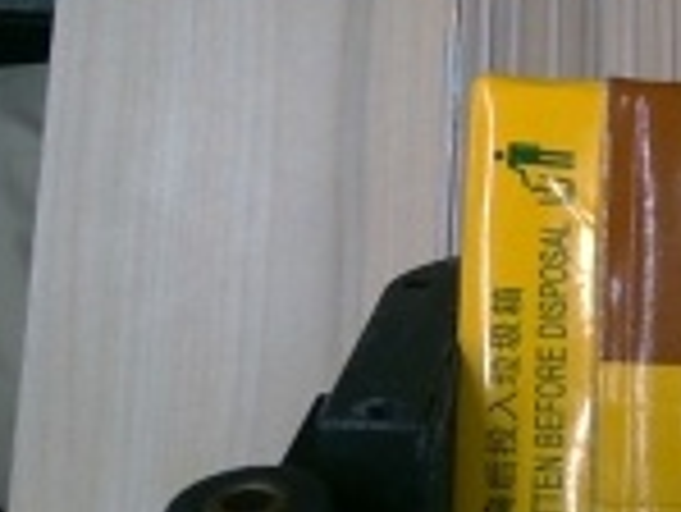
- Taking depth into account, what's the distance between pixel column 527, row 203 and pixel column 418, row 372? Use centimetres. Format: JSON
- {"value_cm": 1.4}
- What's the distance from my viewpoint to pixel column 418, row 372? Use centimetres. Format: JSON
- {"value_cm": 6.8}
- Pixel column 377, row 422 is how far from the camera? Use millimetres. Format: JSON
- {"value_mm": 63}
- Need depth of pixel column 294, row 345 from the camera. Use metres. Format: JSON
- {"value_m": 0.259}
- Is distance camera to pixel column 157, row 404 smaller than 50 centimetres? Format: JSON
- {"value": true}
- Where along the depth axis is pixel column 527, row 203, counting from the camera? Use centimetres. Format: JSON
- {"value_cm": 6.9}
